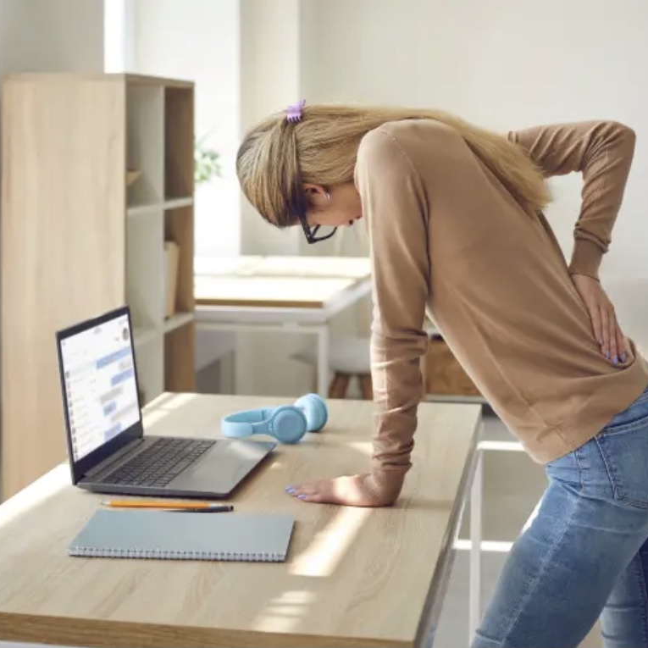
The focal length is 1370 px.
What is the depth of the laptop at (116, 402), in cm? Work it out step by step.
Edge pixels: (67, 446), (275, 446)
Real span across the line of sight ~ 32.3 cm
Span in pixels = 275 - 67 = 208 px
Depth = focal length * real span / span in pixels = 1370 * 32.3 / 208 = 212.7 cm
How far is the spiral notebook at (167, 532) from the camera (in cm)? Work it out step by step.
Edge pixels: (78, 532), (290, 537)
Real span across the line of sight ~ 26.9 cm
Span in pixels = sqrt((290 - 78)**2 + (537 - 532)**2) = 212 px
Depth = focal length * real span / span in pixels = 1370 * 26.9 / 212 = 173.8 cm
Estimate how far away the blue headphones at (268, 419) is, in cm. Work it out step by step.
Edge pixels: (222, 434), (327, 407)
Real span across the line of sight ~ 18.7 cm
Span in pixels = sqrt((327 - 222)**2 + (434 - 407)**2) = 108 px
Depth = focal length * real span / span in pixels = 1370 * 18.7 / 108 = 237.2 cm
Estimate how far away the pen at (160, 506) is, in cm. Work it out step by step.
Edge pixels: (103, 502), (234, 508)
Real span across the line of sight ~ 18.1 cm
Span in pixels = sqrt((234 - 103)**2 + (508 - 502)**2) = 131 px
Depth = focal length * real span / span in pixels = 1370 * 18.1 / 131 = 189.3 cm
